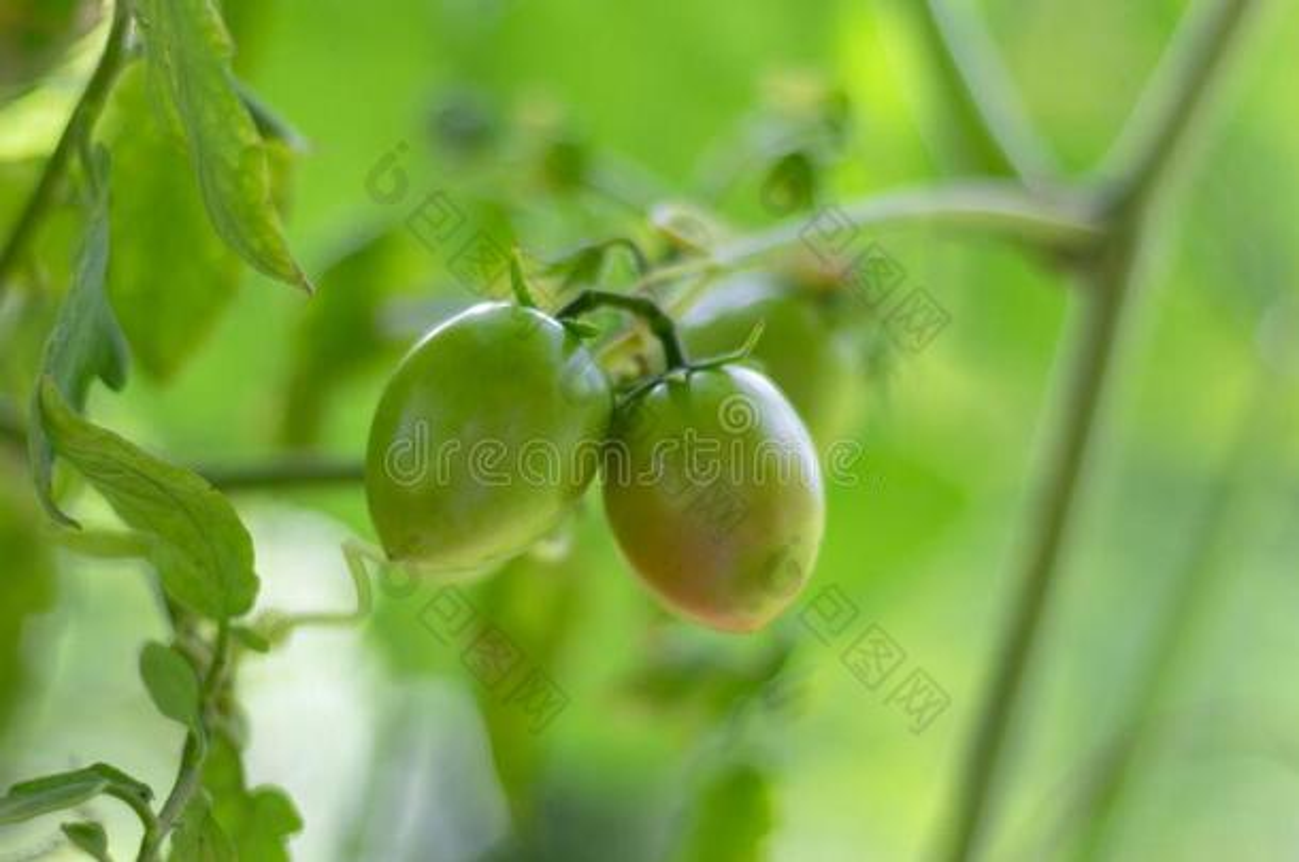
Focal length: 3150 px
Prompt: Between the green tomato @ (484, 439) and the thin branch @ (916, 209), what's the distance? A rough figure will do. Tell me briefly.
Response: Approximately 0.19 m.

Prompt: Estimate the distance from the camera to the green tomato @ (484, 439). A rough figure will do. Tell me briefly.
Response: Roughly 0.48 m.

Prompt: how far is the blurry leaf in background @ (79, 341) from the spot at pixel (567, 584) in real life
A rough figure will do. Tell me briefly.
Response: The distance is about 0.24 m.

Prompt: Check if the blurry leaf in background @ (79, 341) is closer to camera than the thin branch @ (916, 209).
Response: yes

Prompt: Looking at this photo, what's the depth of the spot at pixel (699, 688)? A rough figure will do. Tell me briefly.
Response: I'd say 0.71 m.

Prompt: Estimate the camera's range to the spot at pixel (567, 584). A rough figure will do. Tell me briefly.
Response: It's 0.69 m away.

Prompt: How far away does the spot at pixel (186, 558) sit from the point where this was shot? A rough figure will do. Tell me briefly.
Response: 0.46 m, roughly.

